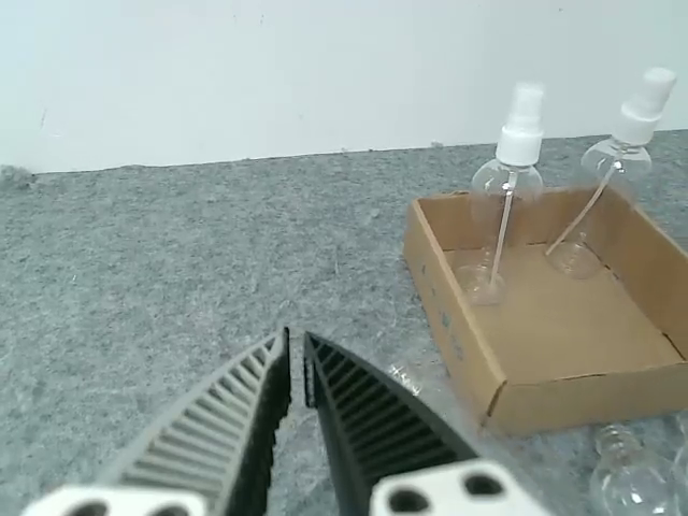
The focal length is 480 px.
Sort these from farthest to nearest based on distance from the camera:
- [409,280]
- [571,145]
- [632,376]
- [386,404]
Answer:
[571,145] → [409,280] → [632,376] → [386,404]

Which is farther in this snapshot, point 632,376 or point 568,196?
point 568,196

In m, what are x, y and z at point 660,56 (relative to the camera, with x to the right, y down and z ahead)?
(0.317, -0.204, 0.483)

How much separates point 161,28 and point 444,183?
277 mm

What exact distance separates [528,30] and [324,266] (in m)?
0.296

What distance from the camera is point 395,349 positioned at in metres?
0.302

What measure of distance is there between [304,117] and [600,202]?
10.62 inches

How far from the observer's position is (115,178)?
45.2 cm

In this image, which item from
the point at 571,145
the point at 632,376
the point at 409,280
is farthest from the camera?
the point at 571,145

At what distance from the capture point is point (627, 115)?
0.286 meters

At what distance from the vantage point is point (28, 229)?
1.286 feet

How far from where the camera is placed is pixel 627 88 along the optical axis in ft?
1.645

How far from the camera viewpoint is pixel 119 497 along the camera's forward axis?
7.1 cm

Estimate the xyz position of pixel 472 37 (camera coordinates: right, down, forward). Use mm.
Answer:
(118, -204, 444)

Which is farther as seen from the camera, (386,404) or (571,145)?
(571,145)

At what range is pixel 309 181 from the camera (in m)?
0.457

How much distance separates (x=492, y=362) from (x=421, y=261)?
0.338ft

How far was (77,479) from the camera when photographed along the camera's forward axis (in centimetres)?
23.8

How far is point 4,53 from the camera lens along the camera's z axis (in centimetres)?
39.1

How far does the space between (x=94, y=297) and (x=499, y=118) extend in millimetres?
411

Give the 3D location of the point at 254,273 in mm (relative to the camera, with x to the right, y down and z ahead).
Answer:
(-65, 9, 355)

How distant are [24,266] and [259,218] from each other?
0.176 meters

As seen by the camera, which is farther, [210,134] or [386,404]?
[210,134]
